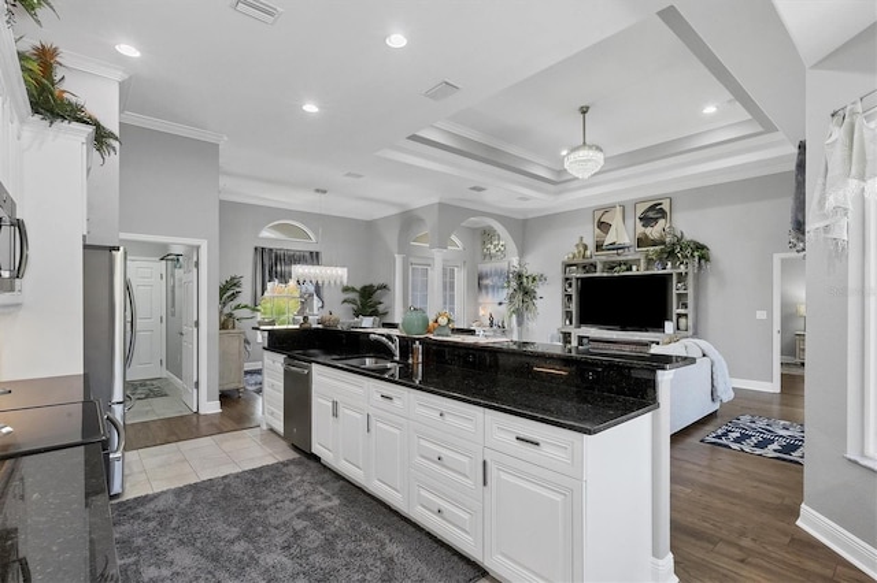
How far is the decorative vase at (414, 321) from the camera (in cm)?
353.7
